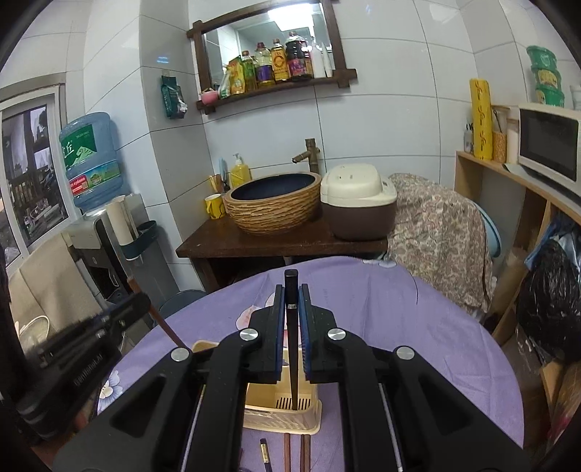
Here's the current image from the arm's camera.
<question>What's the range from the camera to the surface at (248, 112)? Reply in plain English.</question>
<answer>Maybe 957 mm.</answer>
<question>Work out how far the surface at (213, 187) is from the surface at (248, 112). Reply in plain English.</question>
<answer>Around 431 mm, point to point.</answer>
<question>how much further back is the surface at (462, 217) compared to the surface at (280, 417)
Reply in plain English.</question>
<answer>Looks like 389 mm.</answer>
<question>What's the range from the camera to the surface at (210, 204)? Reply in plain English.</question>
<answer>1010 mm.</answer>
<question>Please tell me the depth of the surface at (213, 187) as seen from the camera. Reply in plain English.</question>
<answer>The surface at (213, 187) sits about 1114 mm away.</answer>
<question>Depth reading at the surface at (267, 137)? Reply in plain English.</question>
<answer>About 1004 mm.</answer>
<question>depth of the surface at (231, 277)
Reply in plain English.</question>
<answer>The depth is 1028 mm.</answer>
